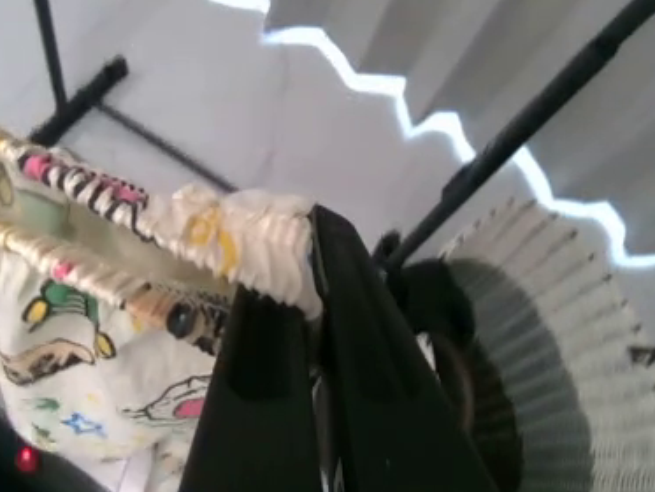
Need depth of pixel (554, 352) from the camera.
Close to 918 millimeters.
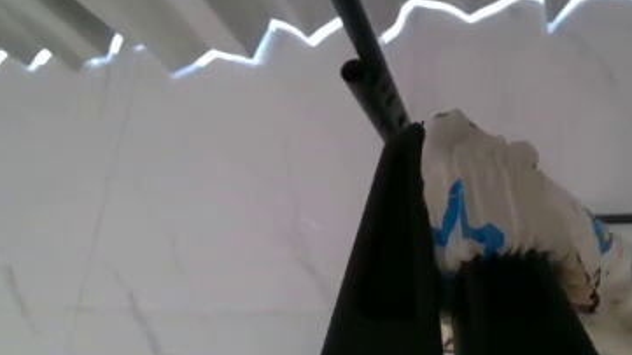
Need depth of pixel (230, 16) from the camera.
Close to 1373 millimeters.
